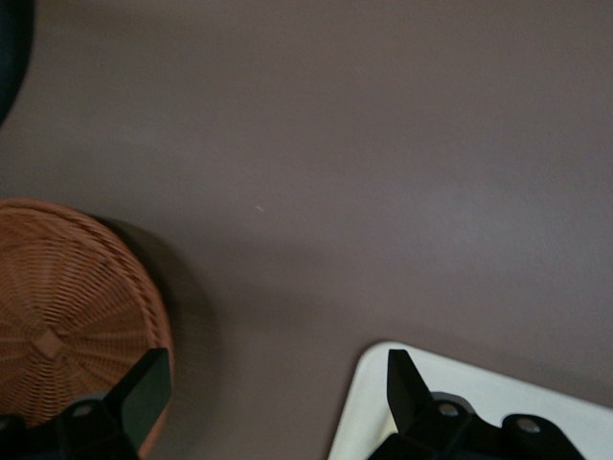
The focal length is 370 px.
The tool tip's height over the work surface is 0.21 m.
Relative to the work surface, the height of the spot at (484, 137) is 0.00 m.
